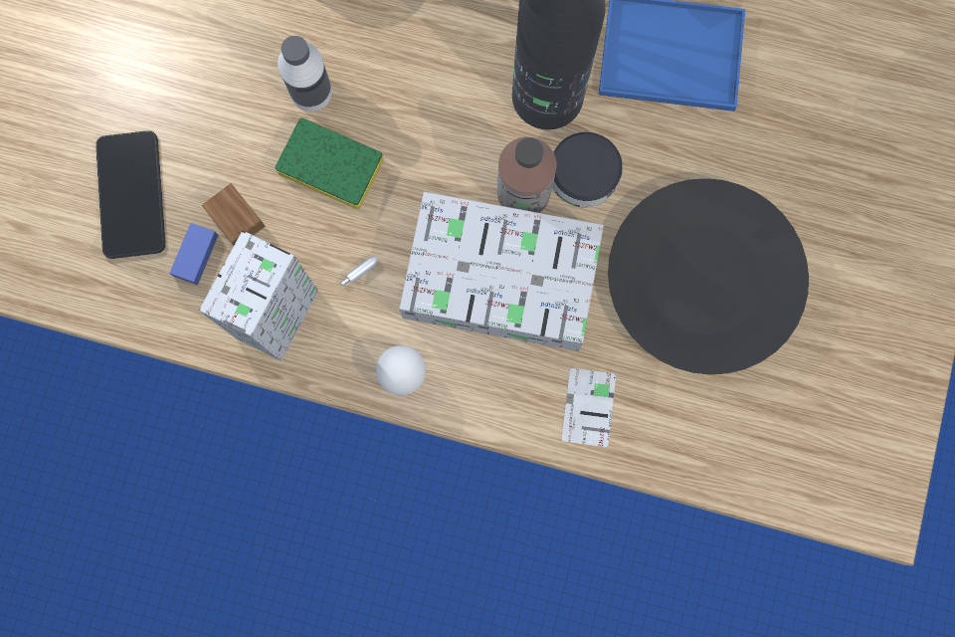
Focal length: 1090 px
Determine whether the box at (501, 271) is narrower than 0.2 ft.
no
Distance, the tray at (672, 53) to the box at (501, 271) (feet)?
1.2 ft
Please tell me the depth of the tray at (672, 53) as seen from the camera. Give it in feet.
4.4 ft
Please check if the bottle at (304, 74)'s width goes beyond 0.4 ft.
no
